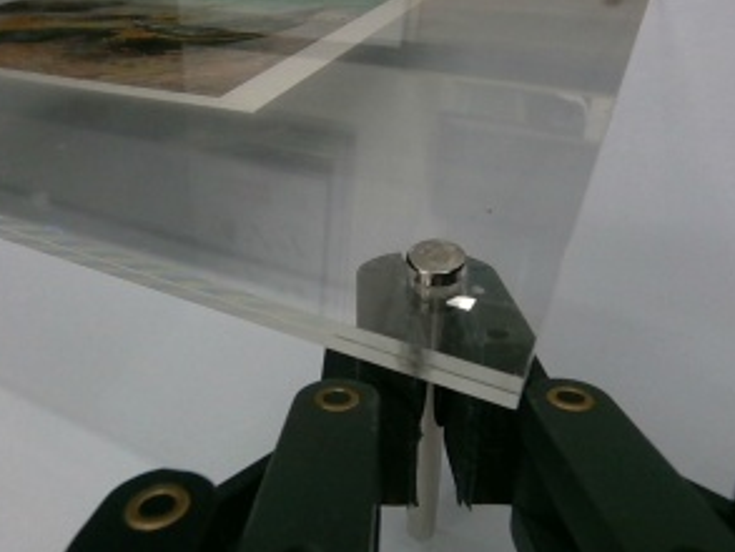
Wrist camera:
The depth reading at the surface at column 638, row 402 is 124 millimeters.
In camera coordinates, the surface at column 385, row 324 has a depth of 85 millimeters.
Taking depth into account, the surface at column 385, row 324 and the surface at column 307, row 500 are 36 millimeters apart.
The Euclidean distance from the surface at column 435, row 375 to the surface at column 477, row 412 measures 8 millimeters.
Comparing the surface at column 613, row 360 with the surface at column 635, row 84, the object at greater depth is the surface at column 635, row 84.
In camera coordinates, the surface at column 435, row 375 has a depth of 77 millimeters.
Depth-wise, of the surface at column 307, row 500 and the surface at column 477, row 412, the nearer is the surface at column 307, row 500.
